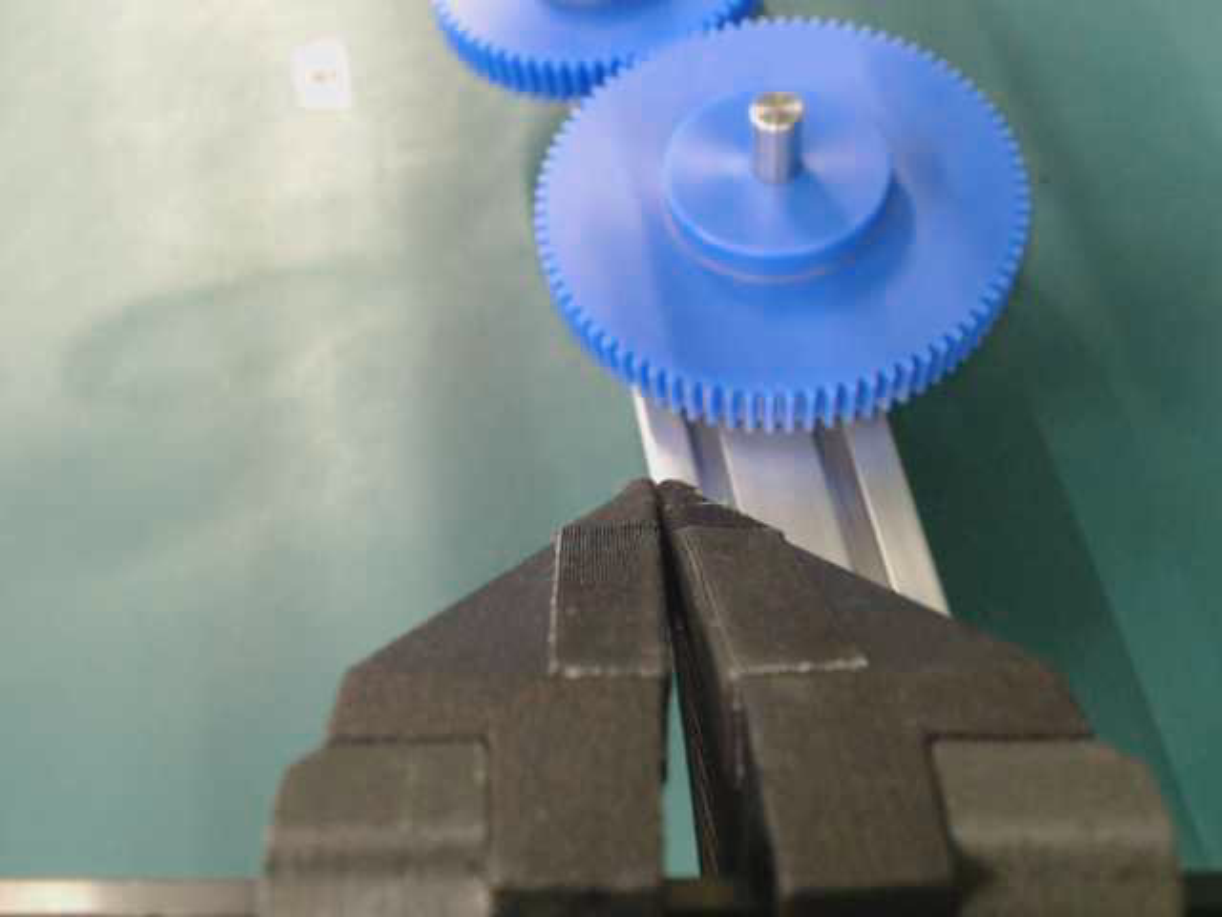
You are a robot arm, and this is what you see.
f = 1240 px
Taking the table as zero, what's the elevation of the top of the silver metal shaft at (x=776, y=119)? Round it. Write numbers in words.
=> Three inches.
